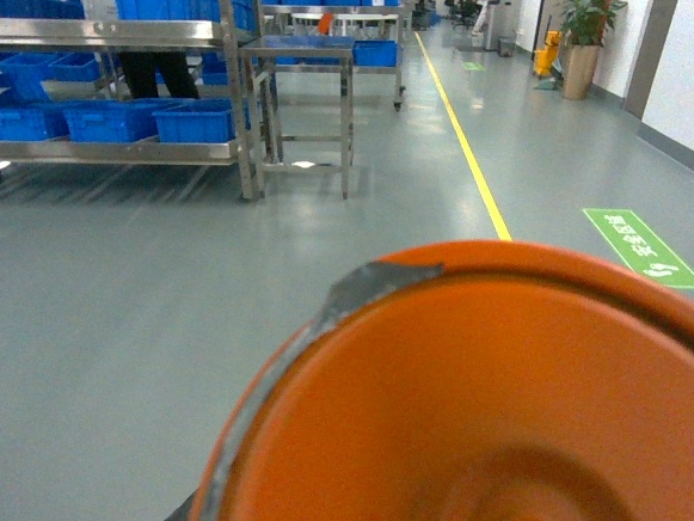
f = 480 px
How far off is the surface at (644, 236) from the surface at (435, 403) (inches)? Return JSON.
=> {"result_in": 103.3}
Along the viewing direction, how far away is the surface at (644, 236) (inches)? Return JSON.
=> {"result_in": 90.7}
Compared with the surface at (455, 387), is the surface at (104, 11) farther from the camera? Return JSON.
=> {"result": true}
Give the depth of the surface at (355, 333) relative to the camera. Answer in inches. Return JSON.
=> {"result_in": 4.5}
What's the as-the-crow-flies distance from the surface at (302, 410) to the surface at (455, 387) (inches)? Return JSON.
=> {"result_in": 1.6}
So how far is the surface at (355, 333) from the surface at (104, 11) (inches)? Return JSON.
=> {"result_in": 126.8}
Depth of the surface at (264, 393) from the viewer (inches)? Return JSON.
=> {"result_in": 4.1}
